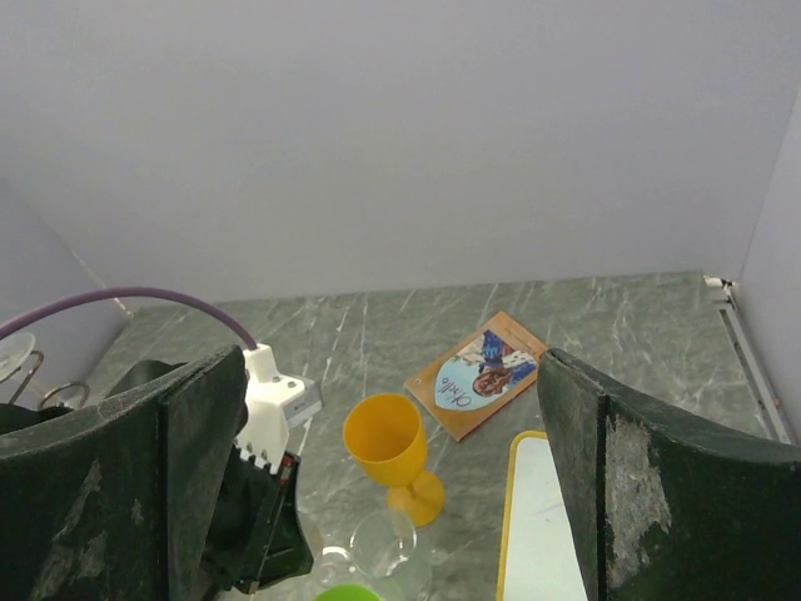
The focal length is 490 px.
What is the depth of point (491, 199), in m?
0.748
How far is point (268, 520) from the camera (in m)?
0.352
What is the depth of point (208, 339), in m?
0.934
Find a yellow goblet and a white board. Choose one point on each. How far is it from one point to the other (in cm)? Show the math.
Yellow goblet: at (382, 432), depth ~ 55.6 cm
White board: at (538, 554), depth ~ 46.5 cm
Offset across the image ~ 17.9 cm
Depth offset = 55.6 - 46.5 = 9.1 cm
Total distance = sqrt(offset across the image**2 + depth offset**2) = sqrt(17.9**2 + 9.1**2) = 20.1 cm
